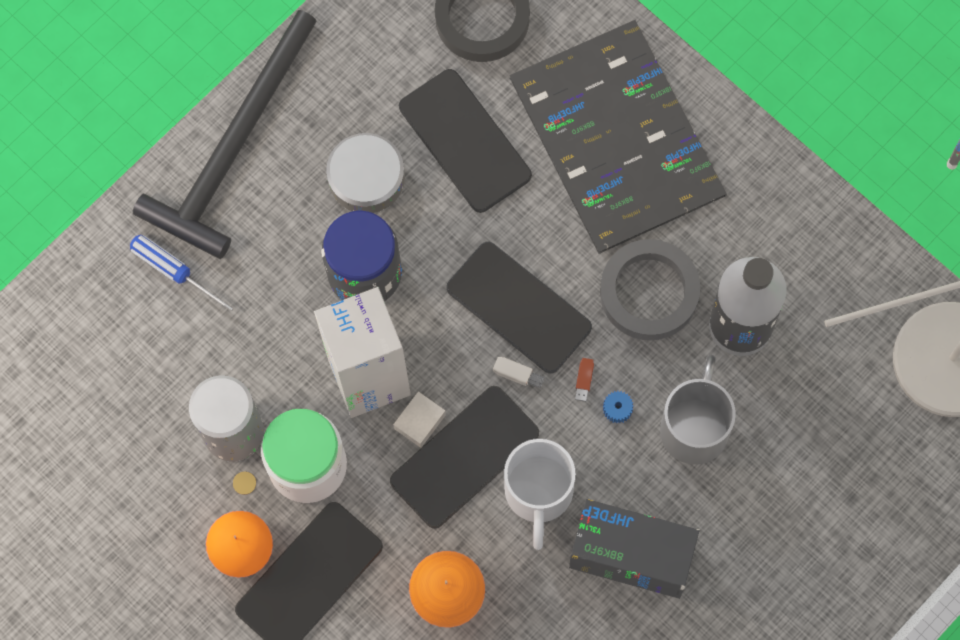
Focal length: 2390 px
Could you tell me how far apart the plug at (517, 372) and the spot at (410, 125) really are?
0.31 meters.
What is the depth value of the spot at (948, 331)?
2.58 meters.
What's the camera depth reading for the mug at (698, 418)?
2.57 meters.
